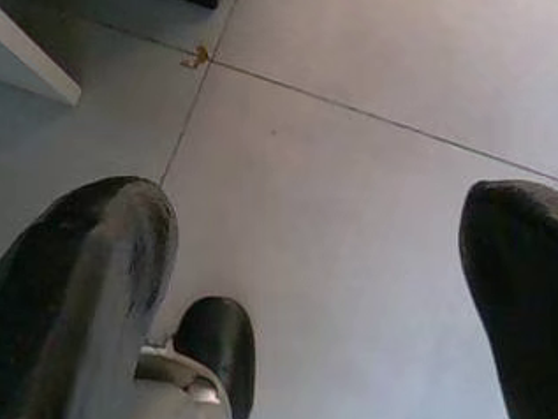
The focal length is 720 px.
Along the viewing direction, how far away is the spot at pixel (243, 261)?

The spot at pixel (243, 261) sits about 66.6 centimetres away.

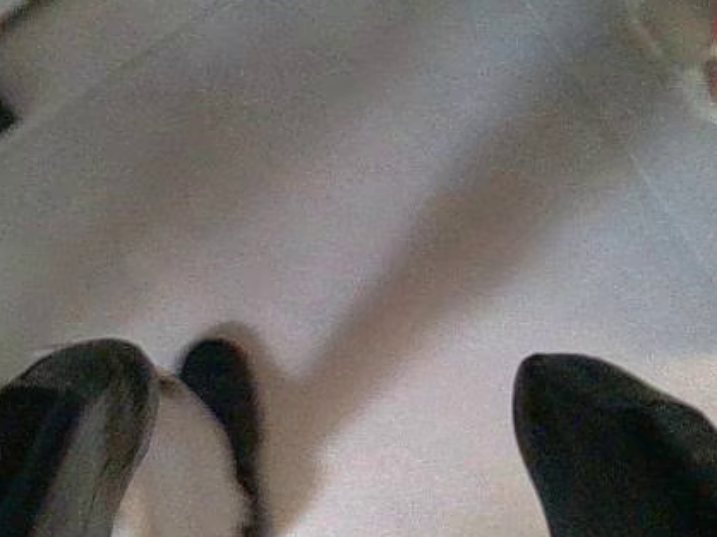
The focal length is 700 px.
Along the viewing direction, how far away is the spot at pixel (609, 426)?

The spot at pixel (609, 426) sits about 7.5 centimetres away.

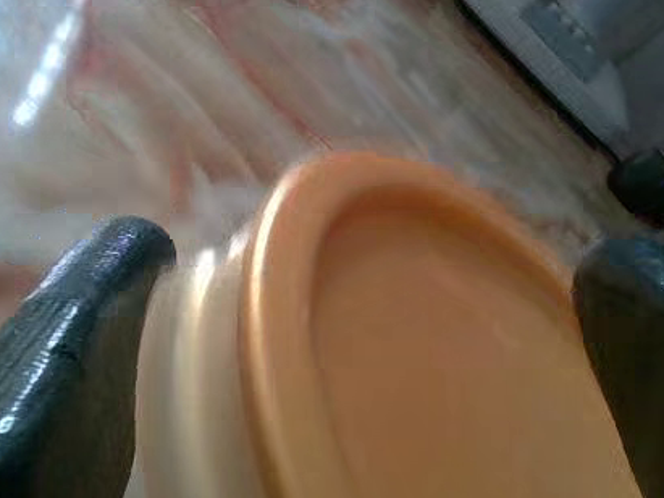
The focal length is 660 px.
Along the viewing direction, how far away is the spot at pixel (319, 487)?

The spot at pixel (319, 487) sits about 8.1 centimetres away.

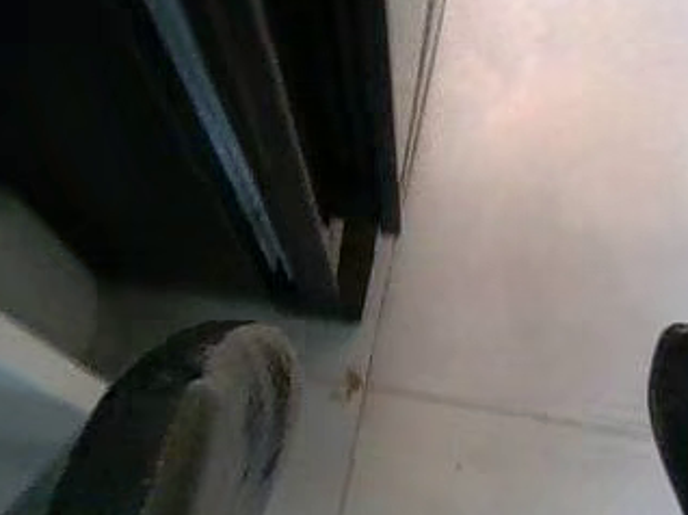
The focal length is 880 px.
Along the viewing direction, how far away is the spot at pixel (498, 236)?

The spot at pixel (498, 236) sits about 72.7 centimetres away.

